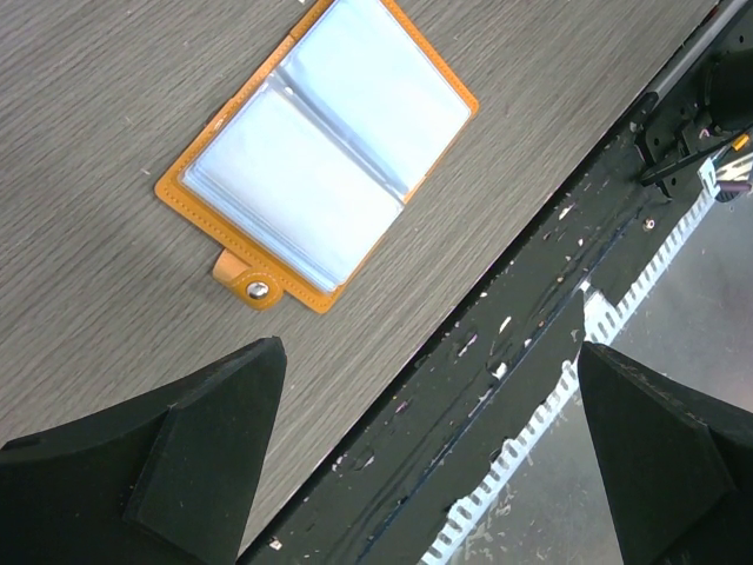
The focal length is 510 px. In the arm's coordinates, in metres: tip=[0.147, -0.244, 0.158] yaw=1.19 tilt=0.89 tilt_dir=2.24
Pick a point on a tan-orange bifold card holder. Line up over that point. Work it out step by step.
Tan-orange bifold card holder: at (250, 183)
Where the gripper would land: (292, 287)
Gap right in the image ≈ -0.021 m
Gap up in the image ≈ 0.053 m
Image right, in the arm's axes = (cos(yaw), sin(yaw)) = (cos(1.19), sin(1.19)) = (0.372, 0.928)
Image up, in the arm's axes = (-sin(yaw), cos(yaw)) = (-0.928, 0.372)
Move = gap right · image right + gap up · image up = -0.021 · (0.372, 0.928) + 0.053 · (-0.928, 0.372) = (-0.057, 0.000) m
Target = tip + move = (0.147, -0.244) + (-0.057, 0.000) = (0.090, -0.244) m
Length of the move = √((-0.057)² + 0.000²) = 0.057 m
Lined up already (within 0.02 m)? 0.057 ≥ 0.02, so no
